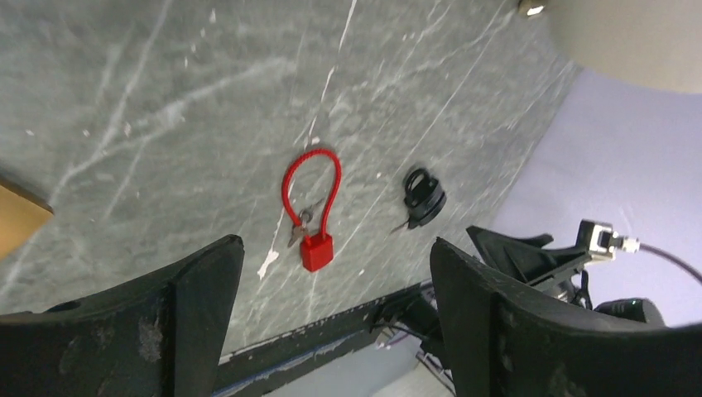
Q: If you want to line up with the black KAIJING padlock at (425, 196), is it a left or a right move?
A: Right
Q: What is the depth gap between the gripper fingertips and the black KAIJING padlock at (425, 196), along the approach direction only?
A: 215 millimeters
